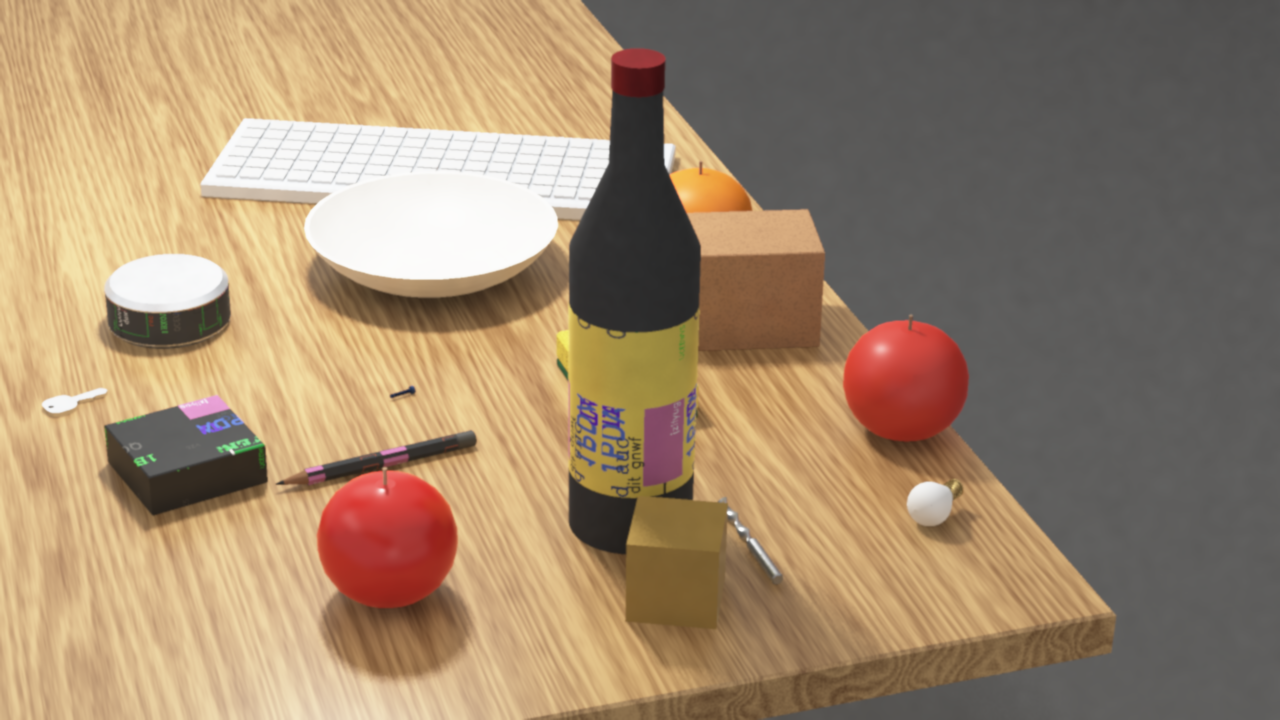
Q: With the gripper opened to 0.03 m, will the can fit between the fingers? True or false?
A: False
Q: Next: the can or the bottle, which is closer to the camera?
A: bottle
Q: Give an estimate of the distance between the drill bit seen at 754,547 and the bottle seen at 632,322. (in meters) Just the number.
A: 0.17
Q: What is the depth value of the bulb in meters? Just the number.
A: 1.44
